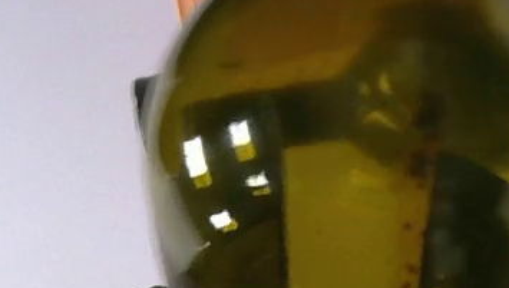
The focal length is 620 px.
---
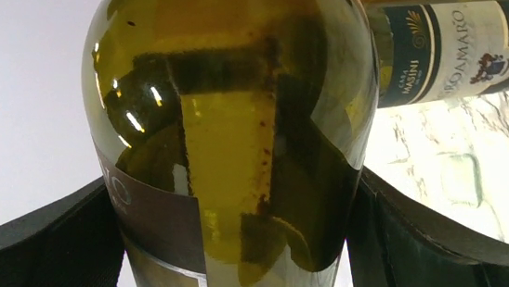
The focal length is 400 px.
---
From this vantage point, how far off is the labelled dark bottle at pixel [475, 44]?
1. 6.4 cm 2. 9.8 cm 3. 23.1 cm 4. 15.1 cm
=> 3.
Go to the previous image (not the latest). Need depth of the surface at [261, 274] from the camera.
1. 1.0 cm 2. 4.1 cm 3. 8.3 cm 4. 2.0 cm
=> 3.
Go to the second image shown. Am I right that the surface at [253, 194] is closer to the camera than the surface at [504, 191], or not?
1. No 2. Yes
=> 2.
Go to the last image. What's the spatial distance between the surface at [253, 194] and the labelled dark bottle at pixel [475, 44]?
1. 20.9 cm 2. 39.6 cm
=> 1.
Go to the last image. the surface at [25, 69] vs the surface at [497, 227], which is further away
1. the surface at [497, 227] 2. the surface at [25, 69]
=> 2.
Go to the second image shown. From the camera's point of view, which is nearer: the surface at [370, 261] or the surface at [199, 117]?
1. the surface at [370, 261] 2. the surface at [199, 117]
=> 2.
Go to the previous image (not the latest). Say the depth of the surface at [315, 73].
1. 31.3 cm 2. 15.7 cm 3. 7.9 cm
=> 3.
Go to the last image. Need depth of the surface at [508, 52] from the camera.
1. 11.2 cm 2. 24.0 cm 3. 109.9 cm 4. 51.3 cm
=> 2.
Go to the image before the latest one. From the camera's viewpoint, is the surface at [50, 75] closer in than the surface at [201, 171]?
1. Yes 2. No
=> 2.
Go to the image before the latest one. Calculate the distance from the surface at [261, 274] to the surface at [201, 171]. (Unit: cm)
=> 1.6 cm
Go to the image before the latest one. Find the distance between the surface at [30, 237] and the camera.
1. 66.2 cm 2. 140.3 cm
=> 1.
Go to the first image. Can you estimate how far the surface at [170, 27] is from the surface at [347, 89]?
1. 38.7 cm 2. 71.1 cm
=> 2.
